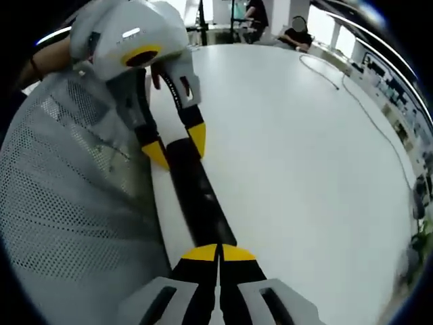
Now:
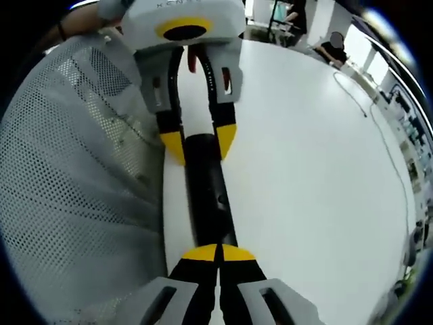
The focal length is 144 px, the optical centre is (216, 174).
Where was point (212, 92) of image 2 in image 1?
[177, 100]
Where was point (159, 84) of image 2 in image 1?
[131, 104]
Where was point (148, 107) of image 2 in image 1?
[127, 126]
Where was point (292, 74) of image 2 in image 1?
[259, 67]
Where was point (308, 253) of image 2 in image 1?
[309, 230]
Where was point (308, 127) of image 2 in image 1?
[281, 112]
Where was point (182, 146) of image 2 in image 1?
[163, 153]
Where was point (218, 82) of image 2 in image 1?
[179, 91]
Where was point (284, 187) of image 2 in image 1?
[268, 172]
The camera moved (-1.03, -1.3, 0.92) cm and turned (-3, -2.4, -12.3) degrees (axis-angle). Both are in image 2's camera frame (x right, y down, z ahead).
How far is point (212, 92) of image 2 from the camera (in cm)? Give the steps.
Same point in image 1: (177, 100)
Lens distortion: too large to triangulate
Depth by eye ≈ 11.4 cm
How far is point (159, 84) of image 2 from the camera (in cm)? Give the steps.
Same point in image 1: (131, 104)
Lens distortion: too large to triangulate
Depth by eye ≈ 10.0 cm
